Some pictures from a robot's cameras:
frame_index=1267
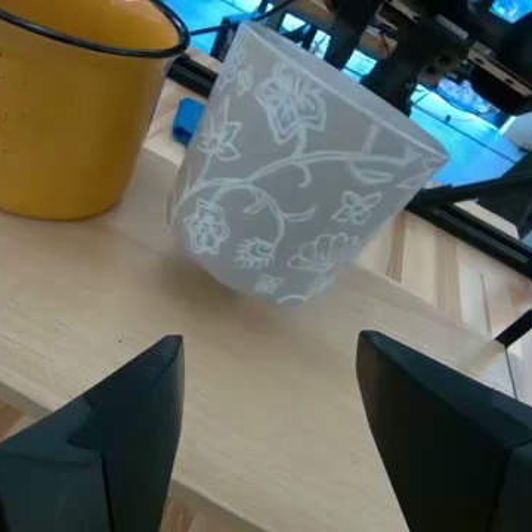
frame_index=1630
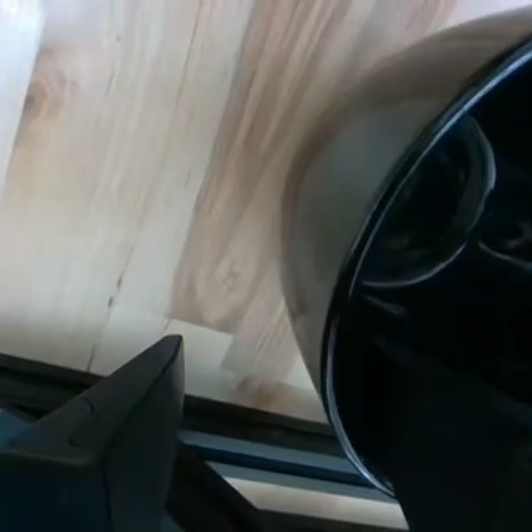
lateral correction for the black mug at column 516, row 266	right
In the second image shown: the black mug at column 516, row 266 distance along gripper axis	6.2 centimeters
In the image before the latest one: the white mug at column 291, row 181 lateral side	right
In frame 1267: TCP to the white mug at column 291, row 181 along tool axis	8.1 centimeters
